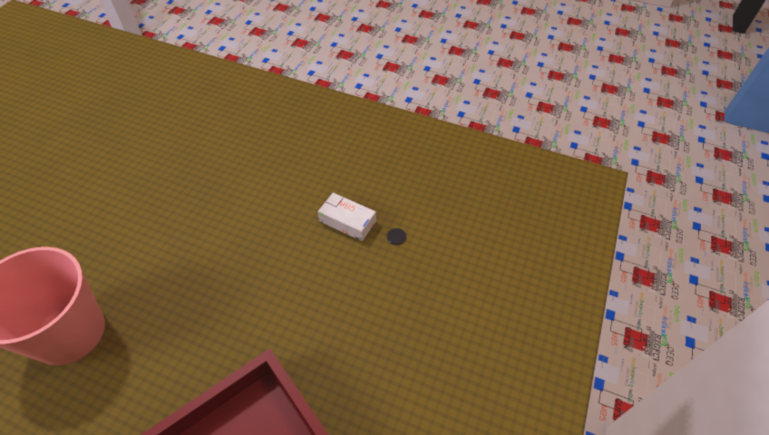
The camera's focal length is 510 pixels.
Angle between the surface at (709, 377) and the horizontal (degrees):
90
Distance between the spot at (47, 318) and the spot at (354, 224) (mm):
299
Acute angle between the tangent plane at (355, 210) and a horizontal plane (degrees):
0
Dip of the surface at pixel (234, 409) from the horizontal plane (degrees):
0
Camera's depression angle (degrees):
53
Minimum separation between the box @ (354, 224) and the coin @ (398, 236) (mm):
18
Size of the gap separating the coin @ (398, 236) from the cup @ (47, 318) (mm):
277
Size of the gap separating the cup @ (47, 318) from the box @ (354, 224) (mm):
218
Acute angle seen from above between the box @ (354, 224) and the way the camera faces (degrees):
62
